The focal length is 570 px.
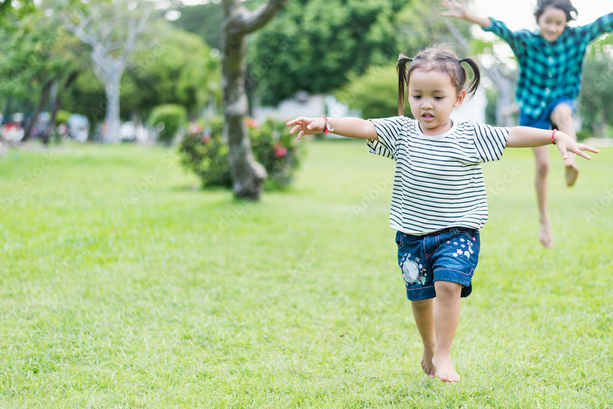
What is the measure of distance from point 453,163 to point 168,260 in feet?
9.31

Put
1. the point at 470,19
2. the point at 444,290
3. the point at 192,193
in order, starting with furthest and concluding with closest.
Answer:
the point at 192,193, the point at 470,19, the point at 444,290

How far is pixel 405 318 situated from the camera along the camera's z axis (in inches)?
138

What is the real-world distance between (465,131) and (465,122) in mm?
45

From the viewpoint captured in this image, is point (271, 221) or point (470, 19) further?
point (271, 221)

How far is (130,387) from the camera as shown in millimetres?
2507

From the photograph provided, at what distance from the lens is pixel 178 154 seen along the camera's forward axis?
9406mm

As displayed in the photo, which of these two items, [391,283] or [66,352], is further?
[391,283]

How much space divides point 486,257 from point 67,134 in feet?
101

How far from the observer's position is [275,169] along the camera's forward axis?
30.8 ft

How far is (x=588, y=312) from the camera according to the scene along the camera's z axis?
3.51m

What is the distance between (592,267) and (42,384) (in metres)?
3.91

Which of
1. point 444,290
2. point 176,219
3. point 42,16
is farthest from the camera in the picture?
point 42,16

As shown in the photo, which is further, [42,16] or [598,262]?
[42,16]

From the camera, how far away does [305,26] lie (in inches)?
1098

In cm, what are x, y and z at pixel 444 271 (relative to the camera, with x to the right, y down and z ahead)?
(57, 27, 236)

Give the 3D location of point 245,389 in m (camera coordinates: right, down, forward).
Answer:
(-0.27, 0.81, 2.52)

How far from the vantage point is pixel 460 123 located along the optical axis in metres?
2.54

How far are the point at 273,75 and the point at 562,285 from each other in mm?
28420

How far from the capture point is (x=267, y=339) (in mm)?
3133

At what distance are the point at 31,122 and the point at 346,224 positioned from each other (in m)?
14.1

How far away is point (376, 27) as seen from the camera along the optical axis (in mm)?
26896

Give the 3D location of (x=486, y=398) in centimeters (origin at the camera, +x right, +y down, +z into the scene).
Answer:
(77, 83, 246)
